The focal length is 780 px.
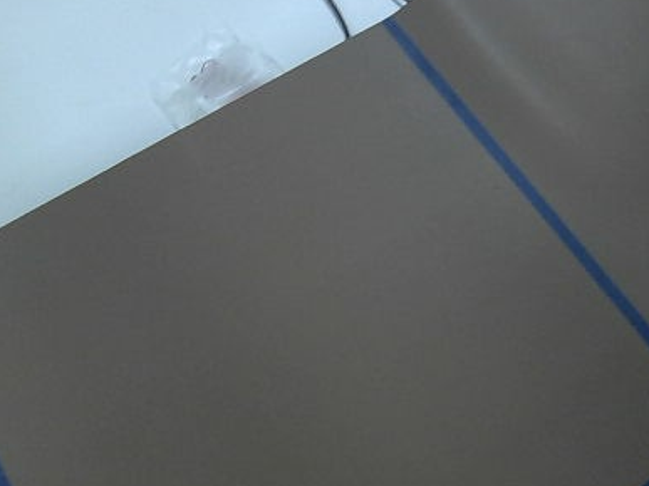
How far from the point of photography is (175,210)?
57.9 centimetres

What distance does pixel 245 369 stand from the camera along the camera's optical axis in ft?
1.729

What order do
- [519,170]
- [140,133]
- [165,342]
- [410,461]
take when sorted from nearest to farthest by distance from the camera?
1. [410,461]
2. [165,342]
3. [519,170]
4. [140,133]

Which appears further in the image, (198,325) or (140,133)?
(140,133)

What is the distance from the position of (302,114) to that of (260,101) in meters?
0.035

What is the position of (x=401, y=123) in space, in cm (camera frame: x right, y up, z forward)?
(5.9, 9.2, 59.6)

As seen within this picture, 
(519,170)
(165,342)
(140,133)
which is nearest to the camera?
(165,342)

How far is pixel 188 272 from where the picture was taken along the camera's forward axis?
0.559 meters

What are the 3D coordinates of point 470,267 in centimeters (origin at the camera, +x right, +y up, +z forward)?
(10.3, -1.7, 54.5)

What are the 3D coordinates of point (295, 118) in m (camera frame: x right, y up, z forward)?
(-0.021, 0.096, 0.603)

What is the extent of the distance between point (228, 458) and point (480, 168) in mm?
273

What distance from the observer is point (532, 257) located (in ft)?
1.788

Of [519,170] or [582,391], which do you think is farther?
[519,170]

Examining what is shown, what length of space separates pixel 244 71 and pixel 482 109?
0.821 ft

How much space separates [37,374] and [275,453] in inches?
6.65

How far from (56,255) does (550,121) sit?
377 mm

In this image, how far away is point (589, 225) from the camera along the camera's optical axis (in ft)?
1.809

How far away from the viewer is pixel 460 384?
1.680 ft

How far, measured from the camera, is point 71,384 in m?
0.532

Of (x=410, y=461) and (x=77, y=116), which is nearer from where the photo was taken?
(x=410, y=461)

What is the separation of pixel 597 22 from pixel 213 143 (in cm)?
32.4

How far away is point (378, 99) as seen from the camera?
0.605 meters

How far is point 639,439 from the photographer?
0.489 metres
